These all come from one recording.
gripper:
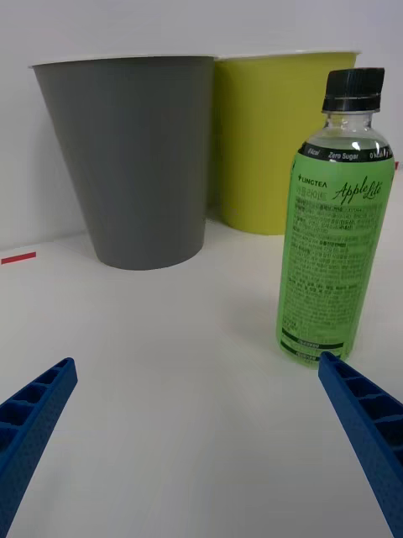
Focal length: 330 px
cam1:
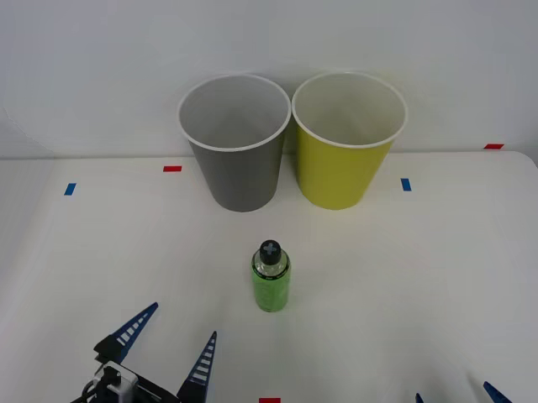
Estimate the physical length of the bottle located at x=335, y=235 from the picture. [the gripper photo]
About 198 millimeters

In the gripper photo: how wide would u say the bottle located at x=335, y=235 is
About 61 millimeters

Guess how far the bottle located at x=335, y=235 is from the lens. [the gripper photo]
About 205 millimeters

